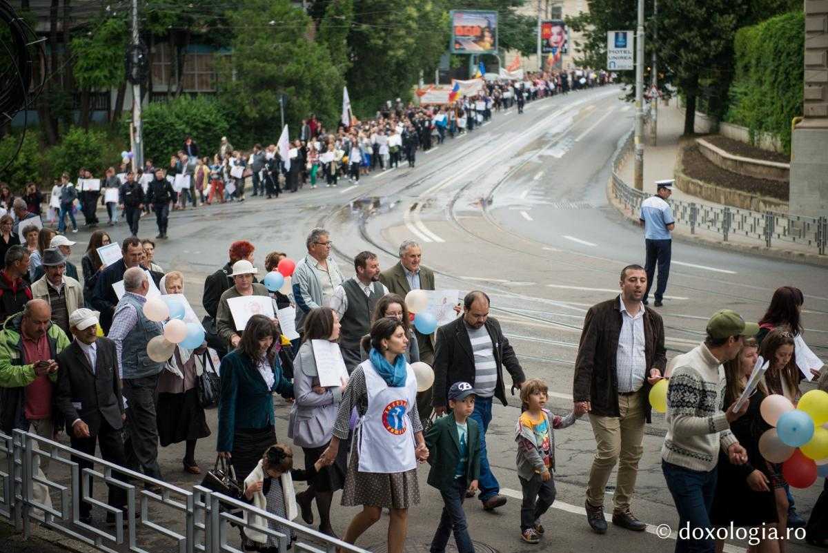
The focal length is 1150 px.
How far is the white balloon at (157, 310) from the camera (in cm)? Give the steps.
Edge pixels: (142, 310), (168, 310)
Real span ≈ 20.2 cm
Apparent span = 168 - 142 = 26 px
Depth = focal length × real span / apparent span = 1150 × 20.2 / 26 = 893.5 cm
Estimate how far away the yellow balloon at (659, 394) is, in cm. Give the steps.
Edge pixels: (661, 379), (659, 413)
Real span ≈ 23.6 cm
Apparent span = √((661 - 659)² + (413 - 379)²) = 34 px
Depth = focal length × real span / apparent span = 1150 × 23.6 / 34 = 798.2 cm
